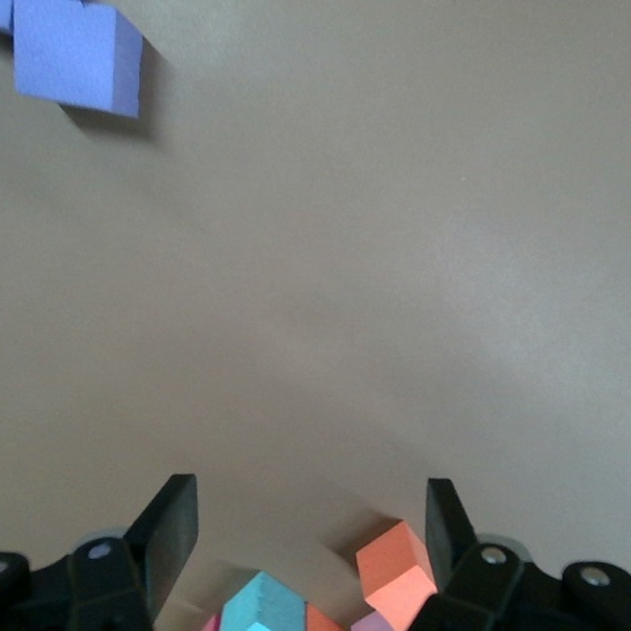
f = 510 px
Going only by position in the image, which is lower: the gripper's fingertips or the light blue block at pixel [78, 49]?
the gripper's fingertips
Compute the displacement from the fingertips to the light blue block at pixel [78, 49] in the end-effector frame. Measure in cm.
15.4 to the left; 21.6 up; 16.7 forward
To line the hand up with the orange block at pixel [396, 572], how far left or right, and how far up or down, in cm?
5.7 to the right; 18.7 down
